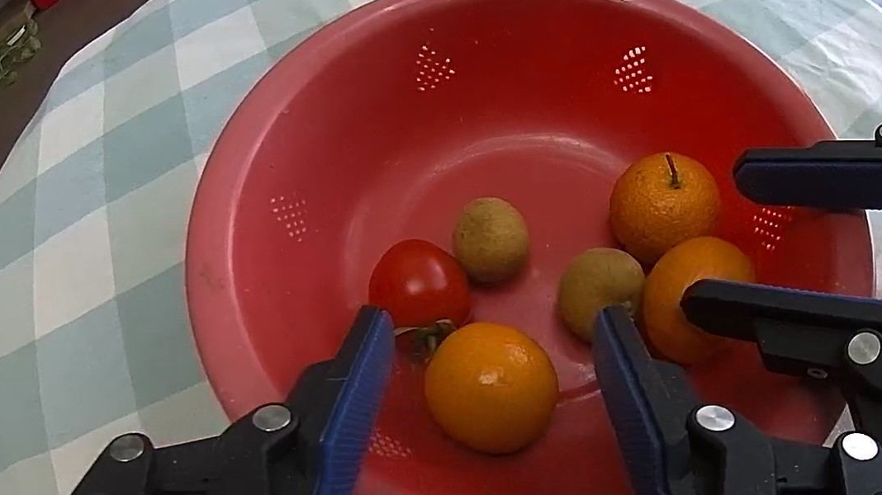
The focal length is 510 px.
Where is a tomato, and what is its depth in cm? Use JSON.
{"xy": [417, 281], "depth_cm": 14.5}
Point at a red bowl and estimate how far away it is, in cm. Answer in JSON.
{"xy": [523, 87], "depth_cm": 20.2}
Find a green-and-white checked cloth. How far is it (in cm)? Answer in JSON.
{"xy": [96, 266], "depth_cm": 17.6}
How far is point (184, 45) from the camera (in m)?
0.259
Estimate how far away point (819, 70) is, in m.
0.235
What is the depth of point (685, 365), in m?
0.140
